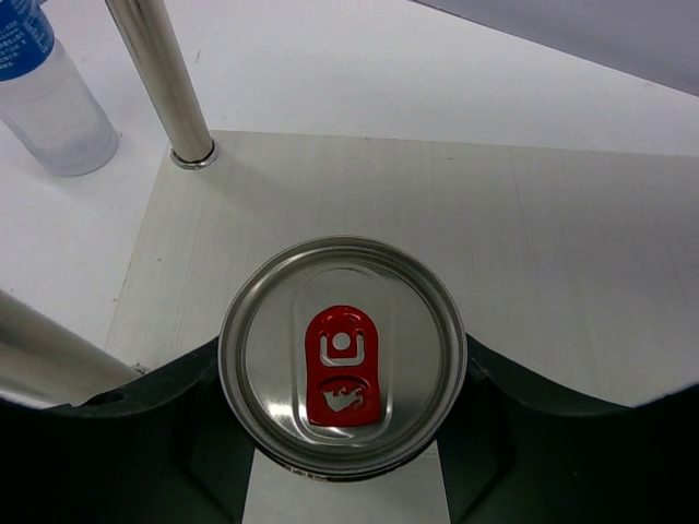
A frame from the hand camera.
Question: Estimate the camera's range to the can near (262, 328). In inches, please. Answer in a sentence.
Answer: In camera coordinates, the can near (262, 328) has a depth of 3.6 inches.

Question: If I'm looking through this camera, how far away is the spot at pixel (573, 67)? In inches, please. Answer in a sentence.
Answer: The estimated depth of the spot at pixel (573, 67) from the camera is 16.8 inches.

Question: How much distance separates the camera from the spot at pixel (106, 55)? In inches, please. Answer in a sentence.
Answer: From the viewpoint of this photo, the spot at pixel (106, 55) is 16.3 inches away.

Question: Which one is closer to the lens, the spot at pixel (189, 283) or the spot at pixel (677, 162), in this image? Answer in a sentence.
Answer: The nearer to the camera, of the spot at pixel (189, 283) and the spot at pixel (677, 162), is the spot at pixel (189, 283).

Question: Estimate the camera's range to the spot at pixel (275, 484). In inches, please. Answer in a sentence.
Answer: The range from the camera to the spot at pixel (275, 484) is 9.8 inches.

Question: what depth is the spot at pixel (293, 214) at
In inches, please. Answer in a sentence.
Answer: Seen from the camera, the spot at pixel (293, 214) lies at a depth of 10.1 inches.

